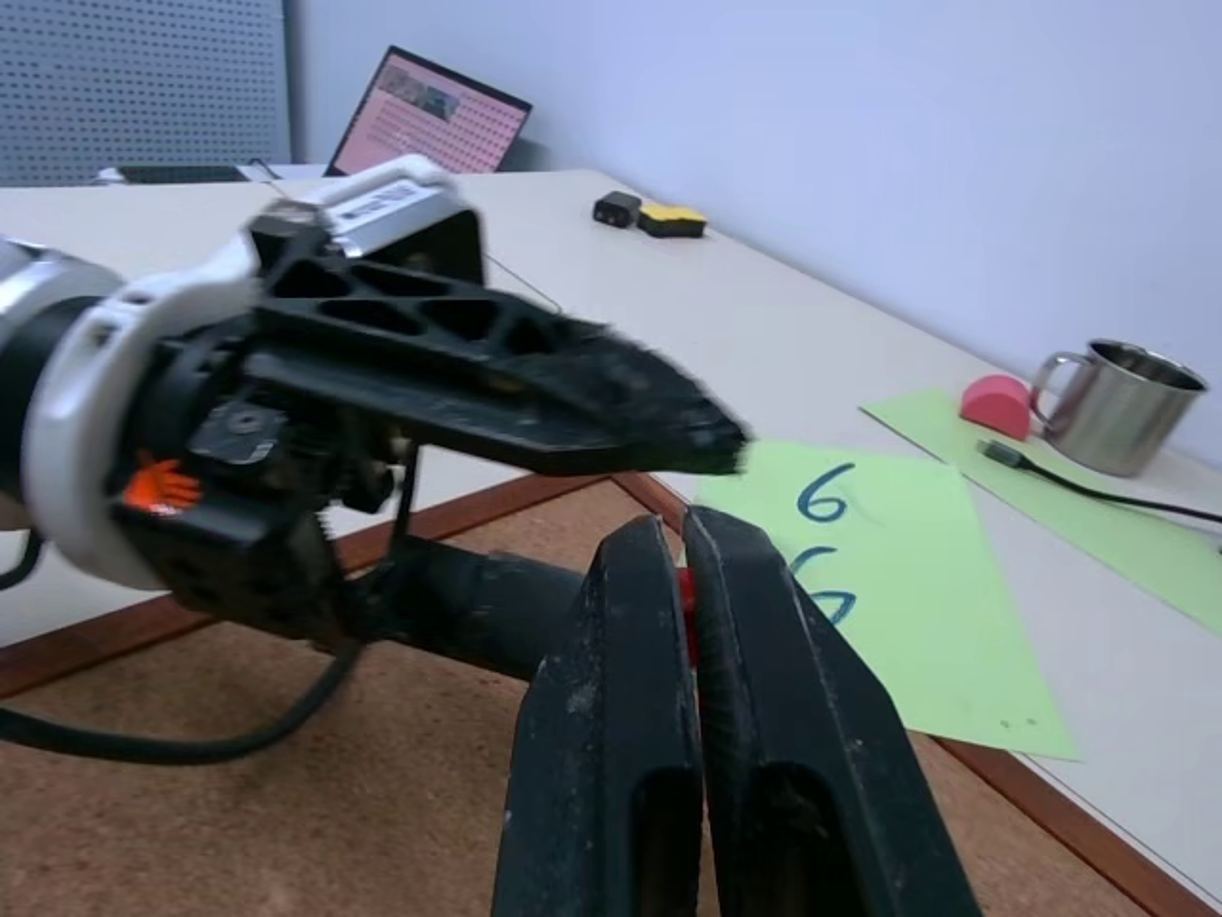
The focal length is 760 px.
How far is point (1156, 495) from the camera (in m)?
0.488
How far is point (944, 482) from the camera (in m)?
0.442
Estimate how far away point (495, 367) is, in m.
0.116
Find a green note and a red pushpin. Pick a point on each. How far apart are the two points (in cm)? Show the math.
Green note: at (909, 587), depth ≈ 34.8 cm
Red pushpin: at (995, 400), depth ≈ 51.1 cm
Offset in the image plane ≈ 16.1 cm
Depth offset = 51.1 − 34.8 = 16.3 cm
Total distance = √(offset in the image plane² + depth offset²) = √(16.1² + 16.3²) = 22.9 cm
